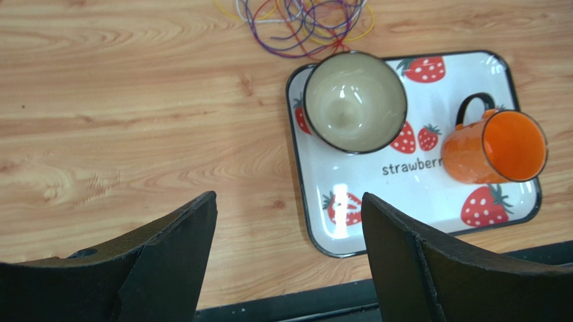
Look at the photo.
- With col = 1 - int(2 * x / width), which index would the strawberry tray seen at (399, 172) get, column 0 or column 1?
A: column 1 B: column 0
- B
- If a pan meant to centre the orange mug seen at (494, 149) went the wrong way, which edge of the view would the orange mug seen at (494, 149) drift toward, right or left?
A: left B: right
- B
